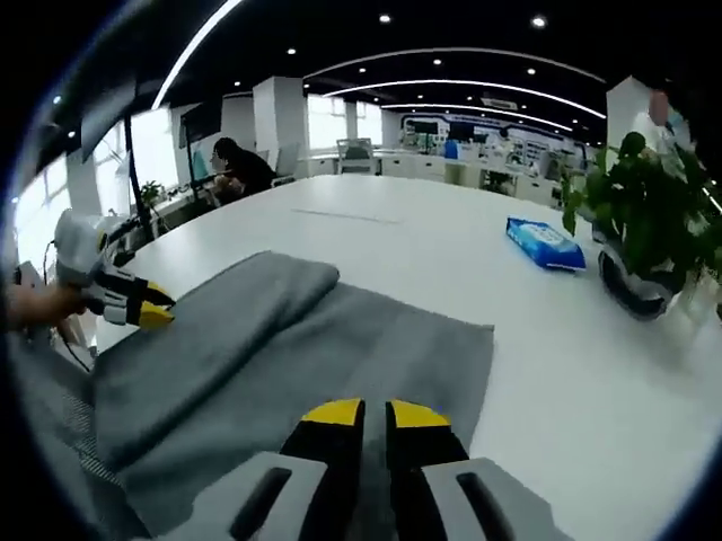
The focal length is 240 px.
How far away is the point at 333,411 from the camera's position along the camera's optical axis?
90 millimetres

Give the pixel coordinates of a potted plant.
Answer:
[649,231]

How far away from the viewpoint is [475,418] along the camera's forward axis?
13.9cm

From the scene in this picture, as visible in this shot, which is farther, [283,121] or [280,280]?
[283,121]

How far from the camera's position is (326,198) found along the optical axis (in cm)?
68.7

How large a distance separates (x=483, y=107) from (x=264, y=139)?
5605mm

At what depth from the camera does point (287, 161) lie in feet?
6.75

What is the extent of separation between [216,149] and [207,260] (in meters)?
1.99

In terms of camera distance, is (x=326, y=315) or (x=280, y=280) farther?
(x=280, y=280)

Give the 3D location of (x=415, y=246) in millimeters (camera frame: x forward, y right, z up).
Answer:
(379, 74, 65)

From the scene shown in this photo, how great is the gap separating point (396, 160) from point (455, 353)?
2727 millimetres

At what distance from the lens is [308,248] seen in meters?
0.38

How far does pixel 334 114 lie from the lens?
4.60 m

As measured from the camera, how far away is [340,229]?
45.2cm

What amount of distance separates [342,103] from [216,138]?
3.42 meters

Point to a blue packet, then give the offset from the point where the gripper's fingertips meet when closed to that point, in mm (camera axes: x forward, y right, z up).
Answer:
[545,242], offset (190, 284, 129)

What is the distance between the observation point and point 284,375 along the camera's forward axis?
17.7 cm

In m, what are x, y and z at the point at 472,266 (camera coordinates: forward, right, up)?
(0.321, 0.147, 0.028)

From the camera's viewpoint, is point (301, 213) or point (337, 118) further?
point (337, 118)
